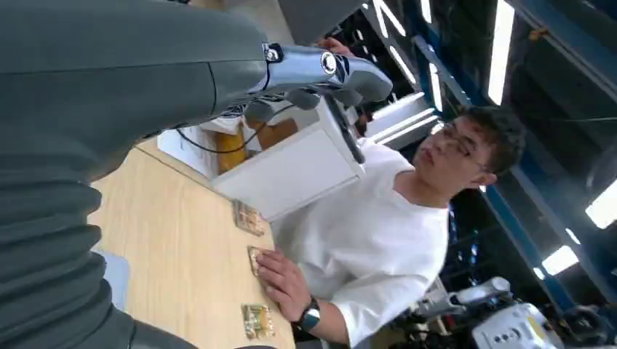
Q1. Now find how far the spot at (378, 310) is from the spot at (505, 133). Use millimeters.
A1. 483 millimeters

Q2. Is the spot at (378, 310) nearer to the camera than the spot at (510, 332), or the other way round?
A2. The spot at (378, 310)

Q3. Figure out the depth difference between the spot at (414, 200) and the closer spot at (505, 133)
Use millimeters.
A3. 149 millimeters

